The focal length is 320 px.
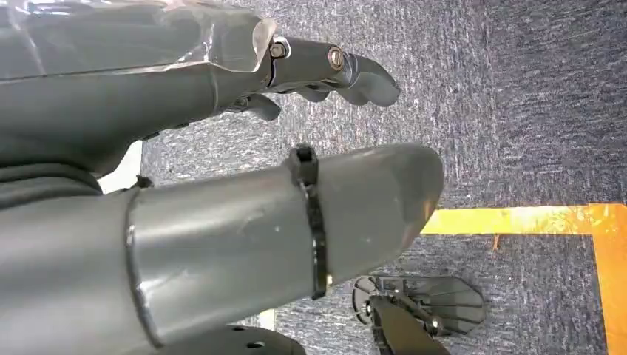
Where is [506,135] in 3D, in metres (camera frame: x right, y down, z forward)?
(0.313, -0.073, 0.525)

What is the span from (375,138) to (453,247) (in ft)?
0.820

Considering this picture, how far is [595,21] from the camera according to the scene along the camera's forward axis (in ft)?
1.602

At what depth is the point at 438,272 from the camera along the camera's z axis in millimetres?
550

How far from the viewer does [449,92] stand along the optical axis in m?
0.580

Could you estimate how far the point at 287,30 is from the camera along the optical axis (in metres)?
0.778

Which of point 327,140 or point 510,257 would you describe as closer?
point 510,257

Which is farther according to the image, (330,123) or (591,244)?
(330,123)

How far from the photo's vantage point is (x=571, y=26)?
0.502m

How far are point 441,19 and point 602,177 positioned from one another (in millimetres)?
384

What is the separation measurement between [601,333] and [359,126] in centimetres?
50.0

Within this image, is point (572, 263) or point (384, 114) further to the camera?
point (384, 114)

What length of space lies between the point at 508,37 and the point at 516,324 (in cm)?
47.5

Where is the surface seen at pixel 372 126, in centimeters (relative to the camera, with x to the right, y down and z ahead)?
(10.8, -10.6, 64.4)

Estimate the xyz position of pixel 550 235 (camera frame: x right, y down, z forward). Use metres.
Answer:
(0.353, 0.086, 0.478)

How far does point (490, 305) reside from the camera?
50.5 cm

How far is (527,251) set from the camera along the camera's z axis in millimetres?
490

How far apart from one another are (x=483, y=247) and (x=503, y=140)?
0.597 feet

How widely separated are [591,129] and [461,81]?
209 mm

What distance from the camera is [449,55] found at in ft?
1.933

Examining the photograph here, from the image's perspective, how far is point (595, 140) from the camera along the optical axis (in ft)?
1.530
